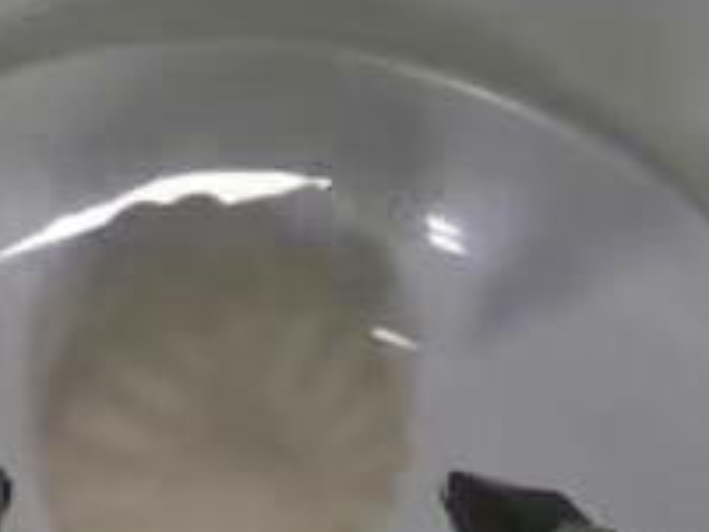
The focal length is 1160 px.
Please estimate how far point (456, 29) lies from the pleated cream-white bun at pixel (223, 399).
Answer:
3.9 in.
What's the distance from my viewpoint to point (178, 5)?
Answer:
10.1 in.
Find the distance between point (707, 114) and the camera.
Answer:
11.2 in.
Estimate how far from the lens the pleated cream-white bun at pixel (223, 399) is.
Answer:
10.1 in.
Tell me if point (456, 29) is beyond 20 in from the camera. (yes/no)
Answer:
No.
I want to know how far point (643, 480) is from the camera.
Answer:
10.9 in.
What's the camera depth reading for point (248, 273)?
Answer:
10.1 in.
